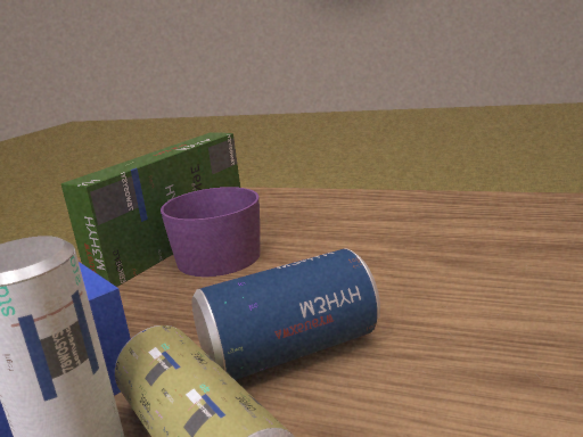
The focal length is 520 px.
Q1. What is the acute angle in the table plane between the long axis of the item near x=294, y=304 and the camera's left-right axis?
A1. 24°

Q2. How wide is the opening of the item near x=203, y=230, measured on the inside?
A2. 0.096 m

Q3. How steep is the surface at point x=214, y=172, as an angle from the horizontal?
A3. 90°

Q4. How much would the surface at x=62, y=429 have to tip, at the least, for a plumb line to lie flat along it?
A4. 0°

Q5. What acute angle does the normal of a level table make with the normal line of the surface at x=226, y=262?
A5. 84°

